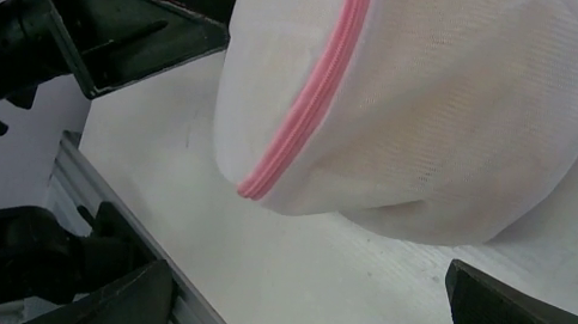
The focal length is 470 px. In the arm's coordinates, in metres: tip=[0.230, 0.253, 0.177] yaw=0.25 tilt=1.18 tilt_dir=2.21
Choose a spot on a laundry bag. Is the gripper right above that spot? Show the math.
Laundry bag: pixel (411, 89)
Going straight down, the gripper lands at: (504, 261)
Error right in the picture ≈ 0.020 m (measured in the arm's xy plane; from this camera angle, the point appears left of the landing spot)
Error up in the picture ≈ 0.060 m
Picture right, in the arm's axes = (cos(yaw), sin(yaw)) = (cos(0.25), sin(0.25)) = (0.969, 0.247)
Picture up, in the arm's axes = (-sin(yaw), cos(yaw)) = (-0.247, 0.969)
Move = error right × picture right + error up × picture up = 0.020 × (0.969, 0.247) + 0.060 × (-0.247, 0.969) = (0.005, 0.063) m
Target = tip + move = (0.230, 0.253) + (0.005, 0.063) = (0.235, 0.316) m
Distance to move = √(0.005² + 0.063²) = 0.063 m
Lined up (within 0.02 m)? 0.063 ≥ 0.02, so no
